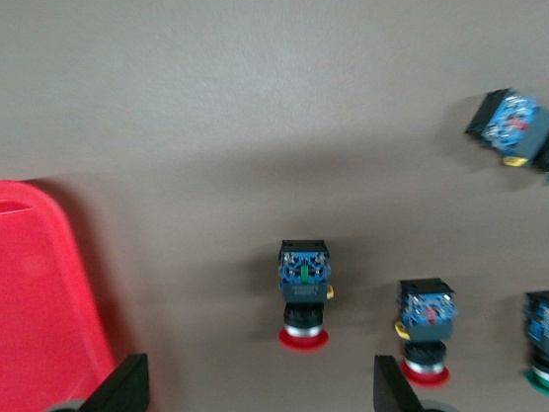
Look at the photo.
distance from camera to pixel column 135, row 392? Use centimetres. around 13.7 cm
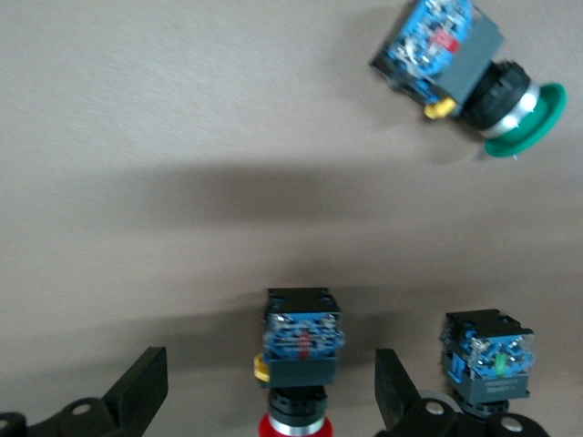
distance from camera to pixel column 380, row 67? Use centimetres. around 16.1 cm
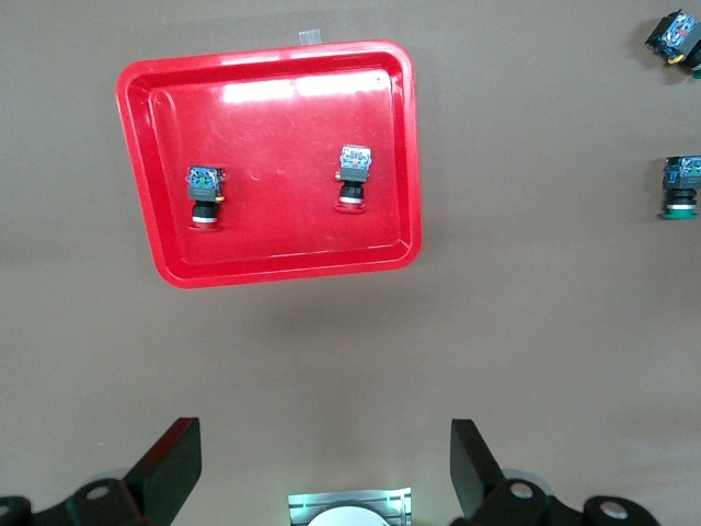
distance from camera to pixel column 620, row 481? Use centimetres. around 67.8 cm
